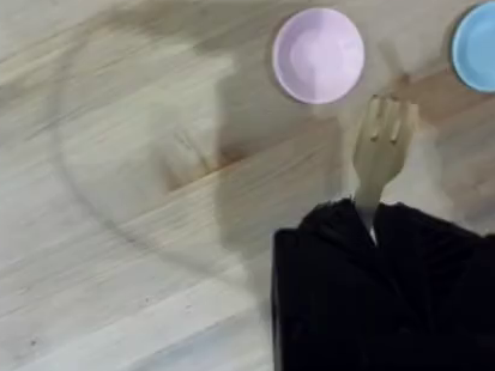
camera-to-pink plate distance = 14.8 in
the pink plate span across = 3.2 in
